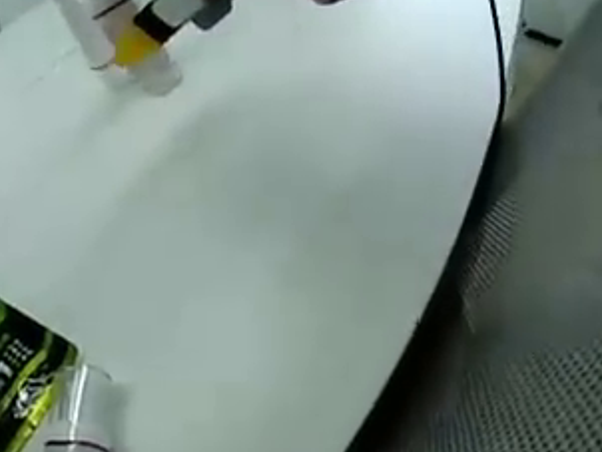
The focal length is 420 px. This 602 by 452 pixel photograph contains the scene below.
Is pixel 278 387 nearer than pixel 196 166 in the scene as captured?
Yes

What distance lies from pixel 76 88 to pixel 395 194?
1.300 ft

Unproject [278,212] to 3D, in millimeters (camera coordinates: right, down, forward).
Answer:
(-14, -9, 263)

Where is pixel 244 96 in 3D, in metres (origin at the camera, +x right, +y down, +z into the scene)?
(-0.046, -0.115, 0.358)

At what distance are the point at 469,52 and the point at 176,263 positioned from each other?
1.161 ft

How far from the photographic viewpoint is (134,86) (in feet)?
1.341

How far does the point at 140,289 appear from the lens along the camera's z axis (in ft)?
0.769

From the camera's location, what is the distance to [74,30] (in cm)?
34.5

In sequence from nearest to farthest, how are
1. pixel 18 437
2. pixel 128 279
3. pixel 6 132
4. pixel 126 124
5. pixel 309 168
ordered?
pixel 18 437, pixel 128 279, pixel 309 168, pixel 126 124, pixel 6 132

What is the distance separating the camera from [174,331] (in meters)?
0.215

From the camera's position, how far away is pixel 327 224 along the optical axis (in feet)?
0.833

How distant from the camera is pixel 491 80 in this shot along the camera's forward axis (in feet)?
1.139

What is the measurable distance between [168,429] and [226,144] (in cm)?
21.1

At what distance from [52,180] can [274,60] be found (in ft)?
0.783

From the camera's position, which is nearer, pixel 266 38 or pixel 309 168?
pixel 309 168

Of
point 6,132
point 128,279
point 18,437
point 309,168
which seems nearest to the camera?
point 18,437

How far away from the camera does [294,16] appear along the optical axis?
47.3 centimetres

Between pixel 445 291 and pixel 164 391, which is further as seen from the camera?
pixel 445 291

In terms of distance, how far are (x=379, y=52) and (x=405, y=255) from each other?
245 mm

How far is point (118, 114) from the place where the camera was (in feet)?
1.226

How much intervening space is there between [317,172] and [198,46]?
0.269 metres

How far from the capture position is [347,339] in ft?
0.671

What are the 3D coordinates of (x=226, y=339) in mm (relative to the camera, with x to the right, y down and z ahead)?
(-38, 59, 210)
